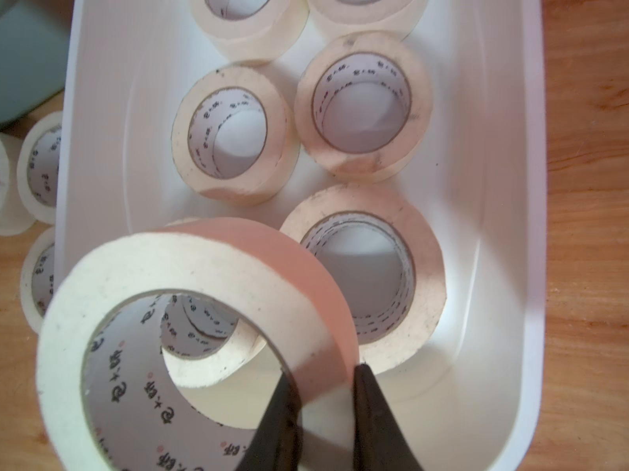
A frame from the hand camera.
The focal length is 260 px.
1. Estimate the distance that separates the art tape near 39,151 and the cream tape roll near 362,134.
36.7 cm.
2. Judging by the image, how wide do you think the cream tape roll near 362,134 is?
11.5 cm.
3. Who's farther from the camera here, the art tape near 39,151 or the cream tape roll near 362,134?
The art tape.
